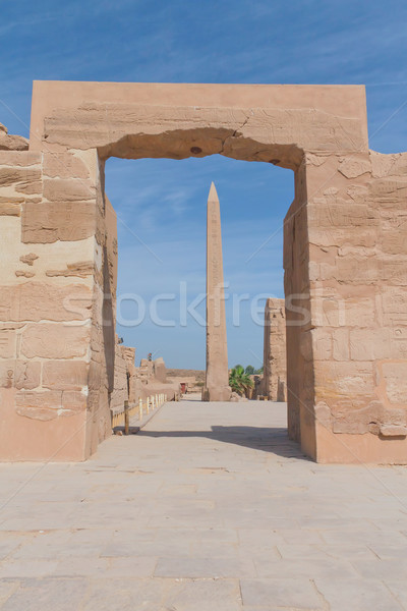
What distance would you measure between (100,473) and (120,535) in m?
1.78

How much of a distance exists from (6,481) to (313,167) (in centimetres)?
448

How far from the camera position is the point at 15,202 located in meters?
5.48

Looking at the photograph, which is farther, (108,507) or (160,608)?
(108,507)

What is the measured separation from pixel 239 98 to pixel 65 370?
3673 millimetres

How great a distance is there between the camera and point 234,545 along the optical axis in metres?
2.54

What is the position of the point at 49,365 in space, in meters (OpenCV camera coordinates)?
(-1.60, 0.62, 5.12)

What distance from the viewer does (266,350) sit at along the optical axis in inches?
877

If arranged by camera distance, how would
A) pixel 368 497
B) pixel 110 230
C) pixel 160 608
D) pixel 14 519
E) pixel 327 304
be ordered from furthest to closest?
pixel 110 230, pixel 327 304, pixel 368 497, pixel 14 519, pixel 160 608

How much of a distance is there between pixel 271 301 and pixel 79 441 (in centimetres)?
1687

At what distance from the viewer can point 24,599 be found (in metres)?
1.92

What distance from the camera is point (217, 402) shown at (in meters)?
18.3

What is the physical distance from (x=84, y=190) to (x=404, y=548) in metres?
4.57

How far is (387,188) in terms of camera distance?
5633mm

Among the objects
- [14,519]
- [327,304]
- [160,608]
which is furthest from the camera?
[327,304]

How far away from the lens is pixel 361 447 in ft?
16.6

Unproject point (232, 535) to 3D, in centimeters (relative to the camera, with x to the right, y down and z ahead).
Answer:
(16, 126, 270)

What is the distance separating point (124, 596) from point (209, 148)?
5.12m

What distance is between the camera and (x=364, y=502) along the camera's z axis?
343 cm

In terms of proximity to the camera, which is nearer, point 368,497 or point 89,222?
point 368,497

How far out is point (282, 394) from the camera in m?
18.5

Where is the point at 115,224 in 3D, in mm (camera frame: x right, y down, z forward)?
(-1422, -1307, 7945)

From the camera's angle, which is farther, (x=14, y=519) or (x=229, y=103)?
(x=229, y=103)
